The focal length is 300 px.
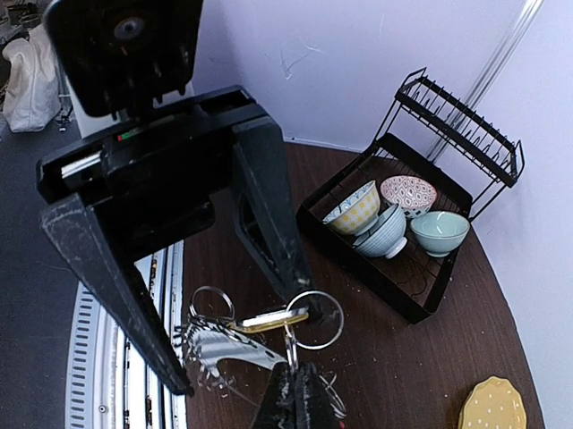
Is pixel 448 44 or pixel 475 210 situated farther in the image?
pixel 475 210

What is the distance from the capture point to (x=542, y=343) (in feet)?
1.53

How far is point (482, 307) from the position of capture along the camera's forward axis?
55.0 centimetres

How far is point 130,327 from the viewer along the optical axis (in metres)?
0.08

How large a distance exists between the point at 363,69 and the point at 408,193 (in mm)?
306

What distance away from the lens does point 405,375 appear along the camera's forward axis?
1.368 ft

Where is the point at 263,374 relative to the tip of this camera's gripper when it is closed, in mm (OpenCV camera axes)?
(-38, 165, 279)

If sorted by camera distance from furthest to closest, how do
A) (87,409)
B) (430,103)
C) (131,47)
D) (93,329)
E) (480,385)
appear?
(430,103) → (480,385) → (93,329) → (87,409) → (131,47)

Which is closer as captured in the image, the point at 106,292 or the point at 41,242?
the point at 106,292

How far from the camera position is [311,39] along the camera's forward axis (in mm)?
570

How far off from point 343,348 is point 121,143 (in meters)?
0.42

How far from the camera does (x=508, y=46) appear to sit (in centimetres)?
56.0

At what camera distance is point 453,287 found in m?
0.56

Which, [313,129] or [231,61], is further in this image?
[313,129]

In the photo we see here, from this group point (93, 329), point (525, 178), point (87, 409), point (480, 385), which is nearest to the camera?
point (87, 409)

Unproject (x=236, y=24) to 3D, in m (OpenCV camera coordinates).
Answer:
(-0.108, -0.376, 0.525)

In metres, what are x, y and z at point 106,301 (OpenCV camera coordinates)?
(-0.058, 0.028, 0.081)

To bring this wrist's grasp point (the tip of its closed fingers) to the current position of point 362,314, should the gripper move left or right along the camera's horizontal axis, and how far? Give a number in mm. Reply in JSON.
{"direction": "right", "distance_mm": 116}

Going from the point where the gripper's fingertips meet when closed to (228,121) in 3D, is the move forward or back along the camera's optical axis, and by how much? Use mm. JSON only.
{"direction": "forward", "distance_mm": 22}

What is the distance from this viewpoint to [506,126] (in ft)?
2.02

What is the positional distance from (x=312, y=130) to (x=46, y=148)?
2.069ft

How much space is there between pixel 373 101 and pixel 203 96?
0.68 m

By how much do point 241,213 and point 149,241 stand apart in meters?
0.05

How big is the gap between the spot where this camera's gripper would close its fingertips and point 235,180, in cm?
8.5

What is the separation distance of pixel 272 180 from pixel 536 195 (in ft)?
2.32

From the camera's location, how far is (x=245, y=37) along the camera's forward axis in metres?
0.55

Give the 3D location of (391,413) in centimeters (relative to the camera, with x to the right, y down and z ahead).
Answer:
(15.3, 30.5, 37.2)
